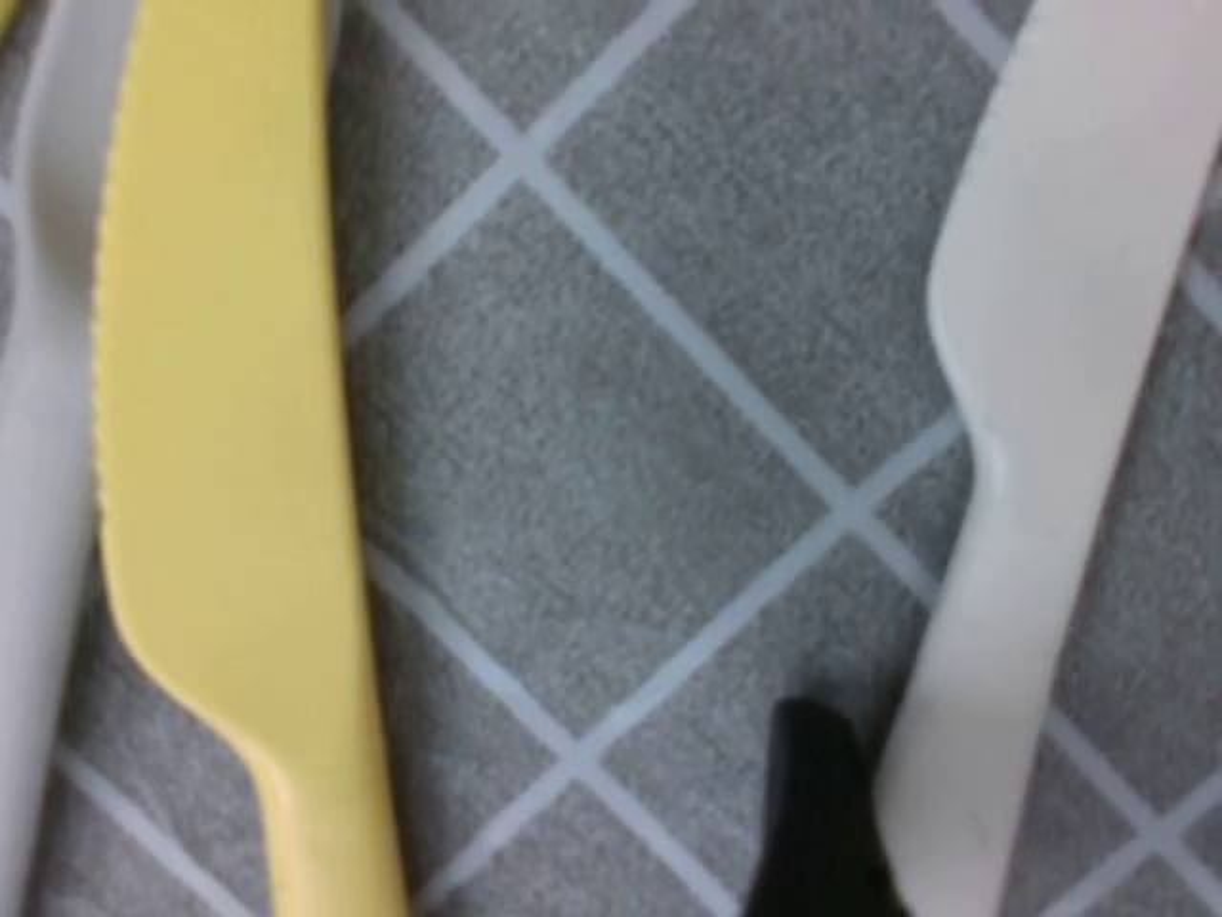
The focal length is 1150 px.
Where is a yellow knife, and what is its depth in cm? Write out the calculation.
Location: (222, 440)
Edges: (98, 474), (348, 451)
Apparent span = √((348 - 98)² + (474 - 451)²) = 251 px
Physical span ≈ 2.2 cm
Distance = focal length · physical span / apparent span = 1150 · 2.2 / 251 = 10.1 cm
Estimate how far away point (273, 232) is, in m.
0.105
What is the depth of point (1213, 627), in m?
0.123
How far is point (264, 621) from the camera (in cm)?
10.9
